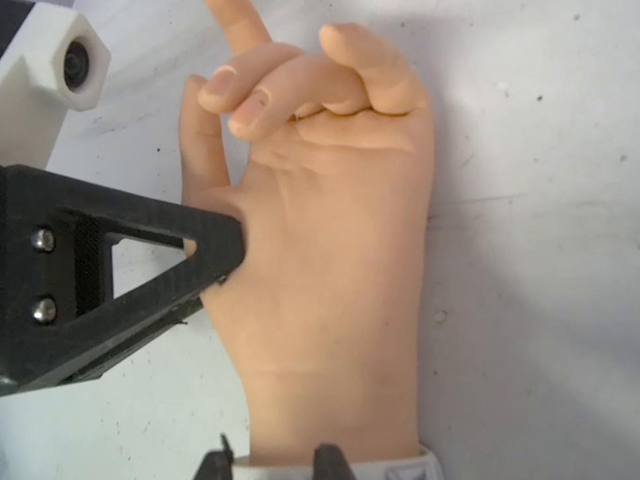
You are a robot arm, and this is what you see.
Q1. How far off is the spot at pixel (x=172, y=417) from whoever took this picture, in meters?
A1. 0.212

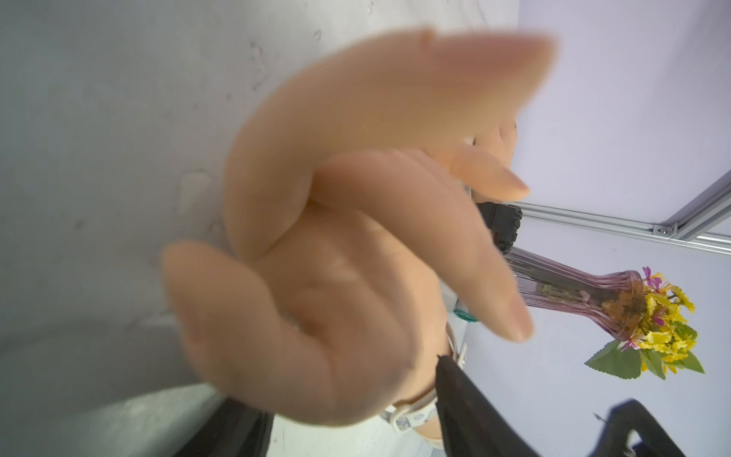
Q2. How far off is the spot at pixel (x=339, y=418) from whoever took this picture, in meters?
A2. 0.074

